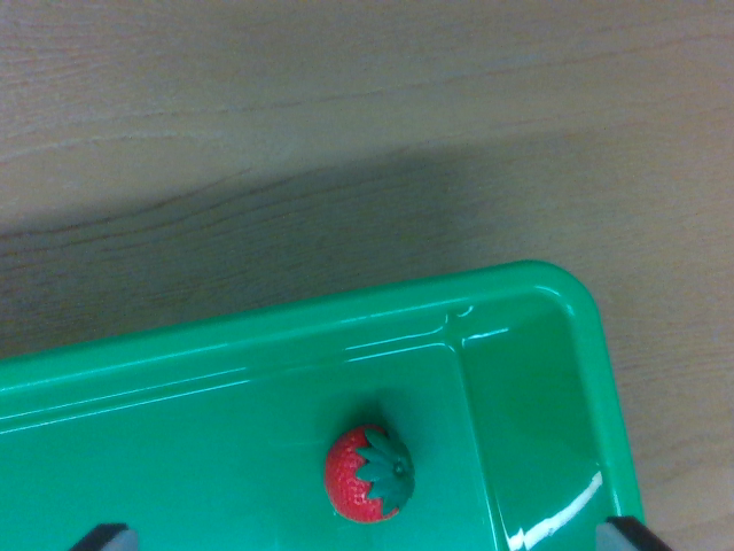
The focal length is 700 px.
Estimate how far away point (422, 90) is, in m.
0.384
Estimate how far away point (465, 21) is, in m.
0.387
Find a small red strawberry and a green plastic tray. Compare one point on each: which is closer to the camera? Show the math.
Small red strawberry: at (368, 479), depth ~ 32.9 cm
Green plastic tray: at (189, 433), depth ~ 36.5 cm
Depths: 32.9 < 36.5
Answer: small red strawberry
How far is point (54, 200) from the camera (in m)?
0.367
